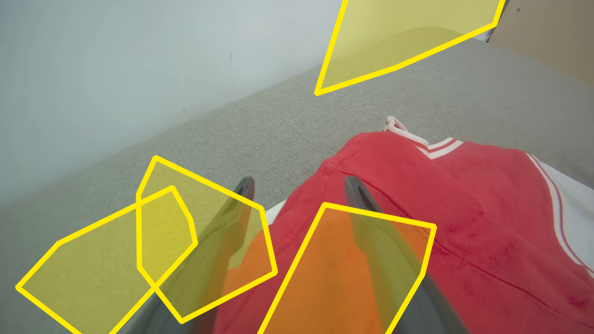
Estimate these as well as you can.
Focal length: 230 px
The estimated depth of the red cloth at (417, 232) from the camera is 15.8 centimetres.
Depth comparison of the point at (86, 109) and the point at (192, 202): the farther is the point at (86, 109).
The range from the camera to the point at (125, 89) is 36.0 centimetres.
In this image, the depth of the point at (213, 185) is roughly 22.4 centimetres.
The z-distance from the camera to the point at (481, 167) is 21.1 centimetres.
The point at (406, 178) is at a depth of 16.8 centimetres.
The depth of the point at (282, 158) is 24.3 centimetres.
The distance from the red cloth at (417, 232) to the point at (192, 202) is 19.4 centimetres.
